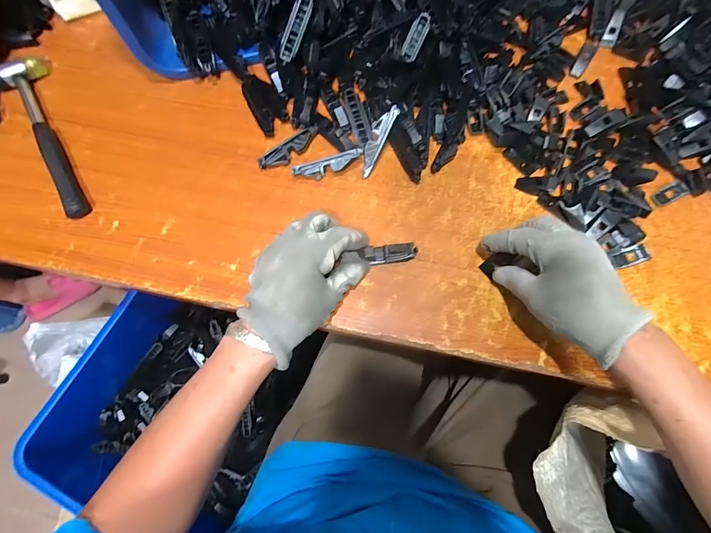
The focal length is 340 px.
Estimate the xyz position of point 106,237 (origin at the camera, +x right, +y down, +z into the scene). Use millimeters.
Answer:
(-276, -32, 381)

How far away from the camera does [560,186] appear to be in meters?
0.390

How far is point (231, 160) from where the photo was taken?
0.407 meters

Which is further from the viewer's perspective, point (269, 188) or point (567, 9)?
point (567, 9)

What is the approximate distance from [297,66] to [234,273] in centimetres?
26.2

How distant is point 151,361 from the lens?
0.755 meters

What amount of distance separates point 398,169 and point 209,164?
223 mm

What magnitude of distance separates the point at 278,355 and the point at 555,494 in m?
0.303

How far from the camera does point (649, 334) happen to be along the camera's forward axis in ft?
0.825

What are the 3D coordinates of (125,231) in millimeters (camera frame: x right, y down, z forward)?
(-256, -38, 382)

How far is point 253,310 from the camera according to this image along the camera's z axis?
30.1 centimetres

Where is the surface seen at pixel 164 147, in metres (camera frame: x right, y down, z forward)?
(-0.228, -0.142, 0.411)

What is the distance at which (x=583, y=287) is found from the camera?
0.268m

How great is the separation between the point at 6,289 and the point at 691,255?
4.373 ft

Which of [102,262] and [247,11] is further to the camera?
[247,11]

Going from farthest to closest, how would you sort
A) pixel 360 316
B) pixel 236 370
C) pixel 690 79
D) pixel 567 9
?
pixel 567 9 → pixel 690 79 → pixel 360 316 → pixel 236 370

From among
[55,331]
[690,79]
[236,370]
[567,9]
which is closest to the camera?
[236,370]

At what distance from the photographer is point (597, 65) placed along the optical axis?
44.9 cm

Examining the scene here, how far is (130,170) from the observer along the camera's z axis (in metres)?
0.402

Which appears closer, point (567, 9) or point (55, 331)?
point (567, 9)

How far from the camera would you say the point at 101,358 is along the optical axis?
0.680 meters

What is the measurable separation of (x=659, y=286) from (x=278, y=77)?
0.482 metres

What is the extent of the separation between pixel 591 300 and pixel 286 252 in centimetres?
24.7
